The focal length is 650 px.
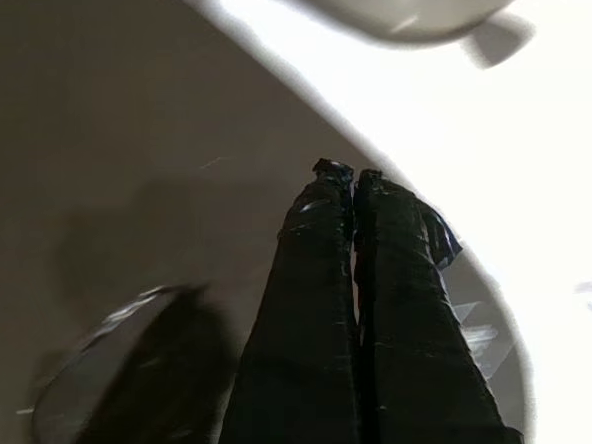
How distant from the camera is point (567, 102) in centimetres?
59.6

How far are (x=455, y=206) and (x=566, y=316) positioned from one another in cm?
11.4

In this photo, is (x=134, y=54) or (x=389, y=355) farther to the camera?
(x=134, y=54)

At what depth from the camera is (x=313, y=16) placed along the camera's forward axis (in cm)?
54.3

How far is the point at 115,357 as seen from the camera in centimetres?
19.0

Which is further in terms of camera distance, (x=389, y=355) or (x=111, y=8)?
(x=111, y=8)

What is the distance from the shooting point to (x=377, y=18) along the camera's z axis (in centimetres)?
52.3

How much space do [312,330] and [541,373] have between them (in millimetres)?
391

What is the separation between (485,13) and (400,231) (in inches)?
19.70

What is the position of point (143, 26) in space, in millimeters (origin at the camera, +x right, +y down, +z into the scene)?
(-59, -75, 253)

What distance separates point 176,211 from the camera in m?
0.217

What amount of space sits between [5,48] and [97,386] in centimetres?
12.8

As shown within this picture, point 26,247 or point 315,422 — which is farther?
point 26,247

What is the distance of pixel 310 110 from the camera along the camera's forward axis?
0.827 ft

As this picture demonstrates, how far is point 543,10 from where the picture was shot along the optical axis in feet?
2.142

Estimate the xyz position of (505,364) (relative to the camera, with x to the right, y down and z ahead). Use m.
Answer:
(0.073, 0.050, 0.226)

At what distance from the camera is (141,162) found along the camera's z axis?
22.3cm

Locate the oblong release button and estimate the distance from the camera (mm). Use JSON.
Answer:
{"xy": [93, 376], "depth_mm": 186}
